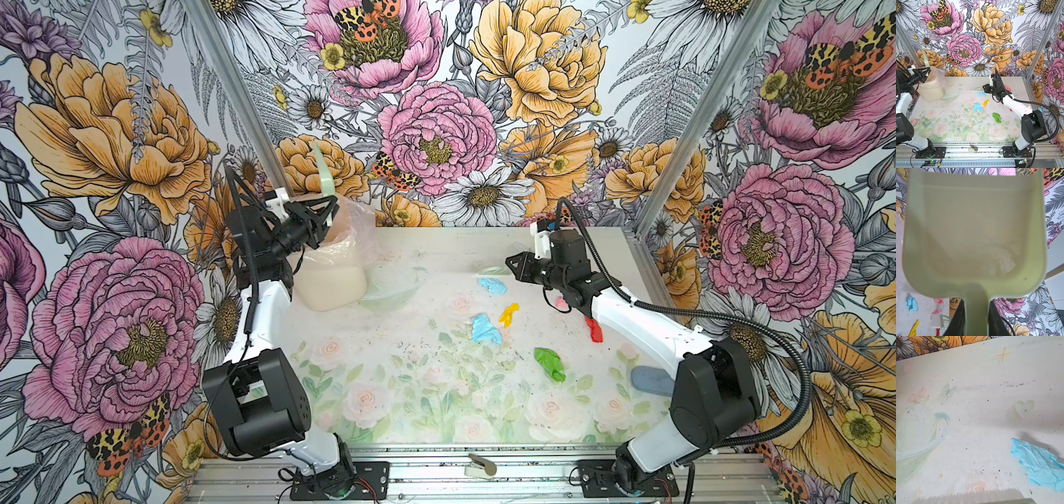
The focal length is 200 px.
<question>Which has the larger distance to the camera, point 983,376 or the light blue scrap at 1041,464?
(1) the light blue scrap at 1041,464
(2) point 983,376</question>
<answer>2</answer>
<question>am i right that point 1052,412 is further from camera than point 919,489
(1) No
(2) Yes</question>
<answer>1</answer>
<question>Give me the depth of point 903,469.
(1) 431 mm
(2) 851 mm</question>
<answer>1</answer>
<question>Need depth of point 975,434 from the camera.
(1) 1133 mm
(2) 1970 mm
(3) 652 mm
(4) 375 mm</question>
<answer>4</answer>
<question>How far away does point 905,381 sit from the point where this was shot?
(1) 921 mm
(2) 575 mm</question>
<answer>2</answer>
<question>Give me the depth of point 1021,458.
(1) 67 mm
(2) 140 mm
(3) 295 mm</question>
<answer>3</answer>
